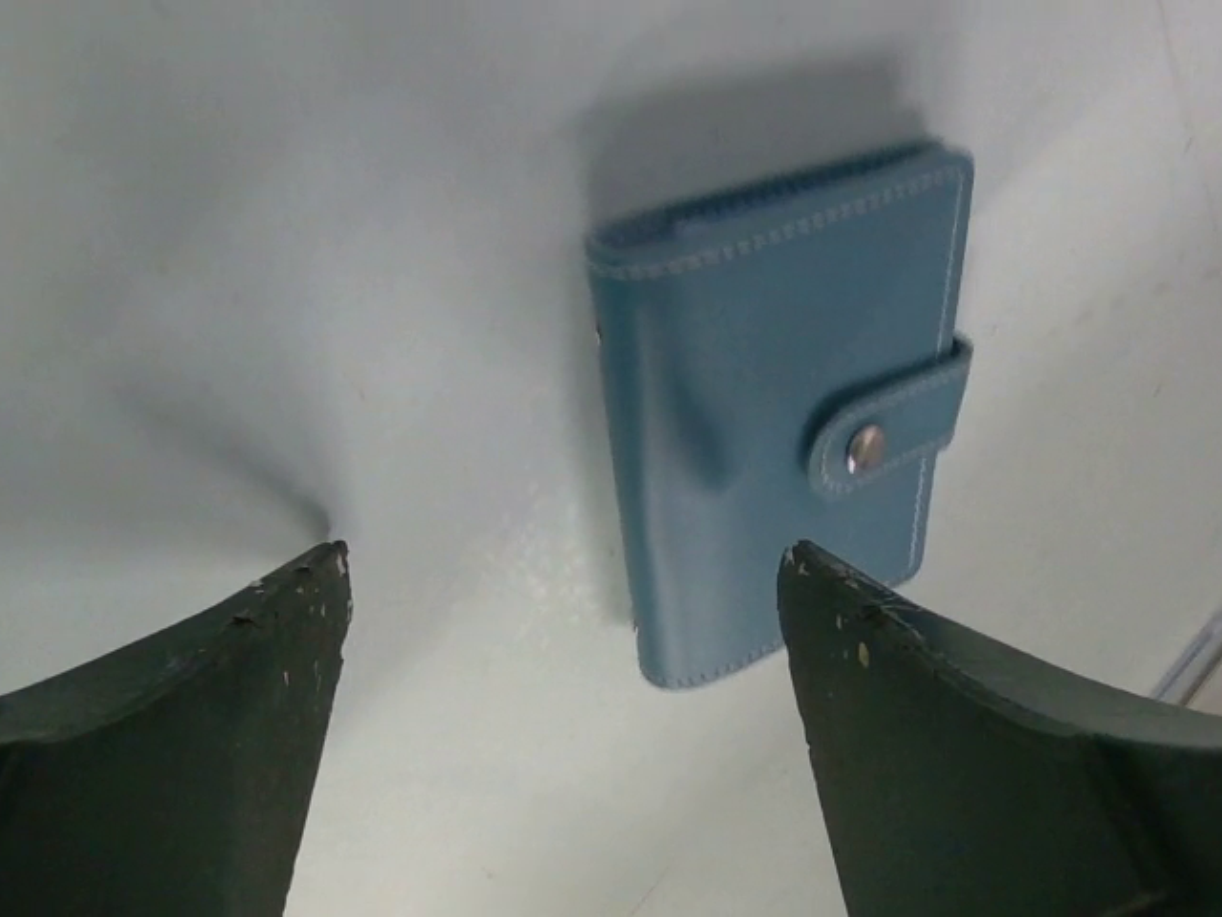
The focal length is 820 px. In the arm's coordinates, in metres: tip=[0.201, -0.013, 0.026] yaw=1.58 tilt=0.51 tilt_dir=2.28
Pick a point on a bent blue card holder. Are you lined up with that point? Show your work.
Bent blue card holder: pixel (774, 287)
Where the gripper would land: (522, 507)
Gap right in the image ≈ 0.039 m
Gap up in the image ≈ 0.047 m
Image right, in the arm's axes = (cos(yaw), sin(yaw)) = (cos(1.58), sin(1.58)) = (-0.009, 1.000)
Image up, in the arm's axes = (-sin(yaw), cos(yaw)) = (-1.000, -0.009)
Move = gap right × image right + gap up × image up = 0.039 × (-0.009, 1.000) + 0.047 × (-1.000, -0.009) = (-0.047, 0.039) m
New position = tip + move = (0.201, -0.013) + (-0.047, 0.039) = (0.154, 0.026) m
Distance to move = √((-0.047)² + 0.039²) = 0.061 m
Lined up (within 0.02 m)? 0.061 ≥ 0.02, so no
